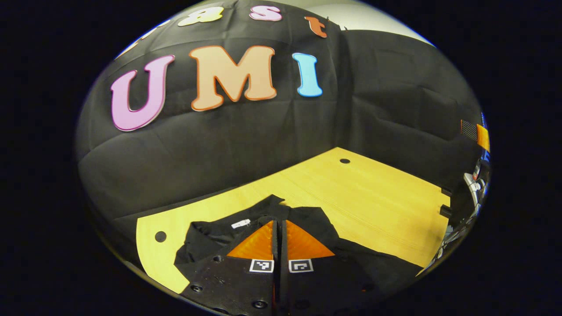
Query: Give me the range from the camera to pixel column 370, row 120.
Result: It's about 0.608m away.
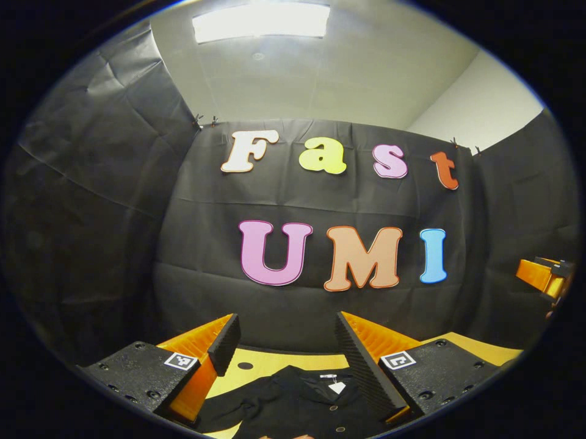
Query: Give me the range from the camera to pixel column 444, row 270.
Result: It's about 0.633m away.
